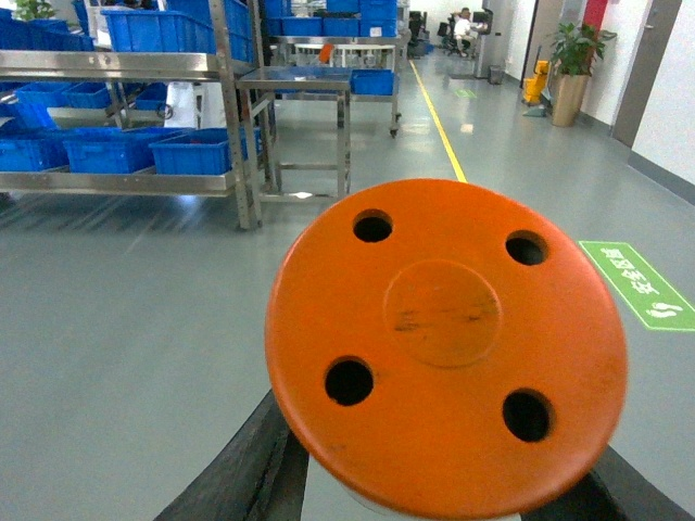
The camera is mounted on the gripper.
**camera to pixel x=424, y=394 distance pls**
roughly 79 millimeters

**Camera distance of pixel x=235, y=102?**
roughly 2119 millimeters

**Can you measure the orange cap seen at x=445, y=347 to pixel x=312, y=329?**
roughly 25 millimeters

**Looking at this photo, is the orange cap seen at x=445, y=347 or pixel x=137, y=164 farther from where the picture was taken?**
pixel x=137, y=164

**Please report the distance between the lens and pixel x=402, y=351.**
roughly 81 millimeters

